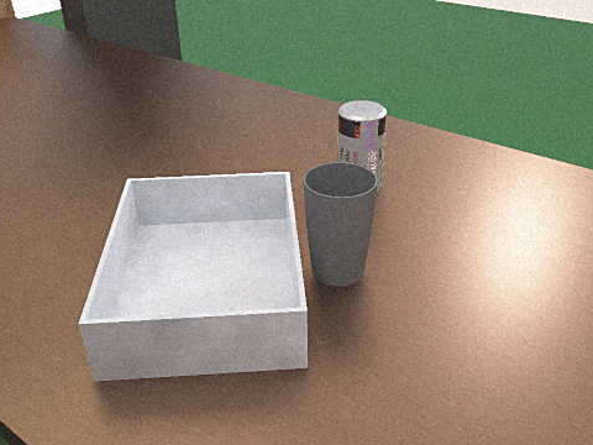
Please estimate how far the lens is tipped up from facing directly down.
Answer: 58°
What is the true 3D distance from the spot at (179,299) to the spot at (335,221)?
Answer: 194 millimetres
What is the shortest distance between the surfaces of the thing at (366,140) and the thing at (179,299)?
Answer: 101 millimetres
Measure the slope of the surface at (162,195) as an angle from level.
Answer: 90°
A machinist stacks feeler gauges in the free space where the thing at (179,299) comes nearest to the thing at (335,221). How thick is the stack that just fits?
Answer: 12 millimetres
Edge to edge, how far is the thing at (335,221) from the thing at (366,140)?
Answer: 135 millimetres
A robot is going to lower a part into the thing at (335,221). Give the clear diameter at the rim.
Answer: 77 millimetres
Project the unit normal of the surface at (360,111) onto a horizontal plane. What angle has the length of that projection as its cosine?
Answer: 88°
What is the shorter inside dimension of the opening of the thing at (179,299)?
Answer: 195 millimetres
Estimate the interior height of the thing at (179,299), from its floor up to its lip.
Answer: 67 millimetres
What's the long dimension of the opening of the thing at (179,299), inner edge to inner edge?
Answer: 263 millimetres
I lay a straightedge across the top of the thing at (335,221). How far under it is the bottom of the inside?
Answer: 118 millimetres
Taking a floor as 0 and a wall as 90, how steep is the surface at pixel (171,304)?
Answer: 0°
